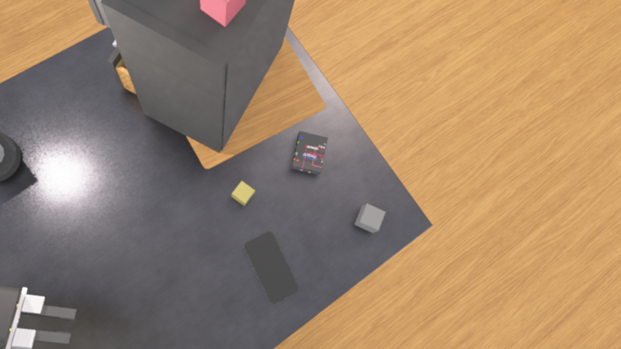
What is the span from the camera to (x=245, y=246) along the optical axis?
117.1 centimetres

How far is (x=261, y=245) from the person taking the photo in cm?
117.7

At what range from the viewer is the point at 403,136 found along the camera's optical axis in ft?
7.014

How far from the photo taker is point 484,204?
213.8cm

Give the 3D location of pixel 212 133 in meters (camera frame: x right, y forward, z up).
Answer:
(-0.200, 1.083, 0.084)

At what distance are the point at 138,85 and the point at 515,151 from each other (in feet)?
5.534

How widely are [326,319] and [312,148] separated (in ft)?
3.023

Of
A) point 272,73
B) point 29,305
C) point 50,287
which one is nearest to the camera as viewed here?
point 29,305

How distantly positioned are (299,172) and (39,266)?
22.99 inches

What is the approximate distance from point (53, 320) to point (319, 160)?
2.136 ft

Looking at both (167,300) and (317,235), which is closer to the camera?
(167,300)

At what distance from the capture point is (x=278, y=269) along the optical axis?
3.848 ft

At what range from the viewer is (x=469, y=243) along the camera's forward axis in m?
2.092

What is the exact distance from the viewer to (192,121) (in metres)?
1.072

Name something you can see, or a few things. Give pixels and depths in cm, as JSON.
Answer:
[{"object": "box", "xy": [309, 153], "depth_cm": 122.1}, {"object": "phone", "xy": [271, 267], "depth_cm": 117.1}, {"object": "block", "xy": [242, 193], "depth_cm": 116.6}]

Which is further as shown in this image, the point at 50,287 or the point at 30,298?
the point at 50,287

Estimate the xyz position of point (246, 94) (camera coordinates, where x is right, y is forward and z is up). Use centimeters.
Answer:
(-13.4, 111.2, 16.8)

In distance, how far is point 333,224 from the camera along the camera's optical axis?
1225 millimetres
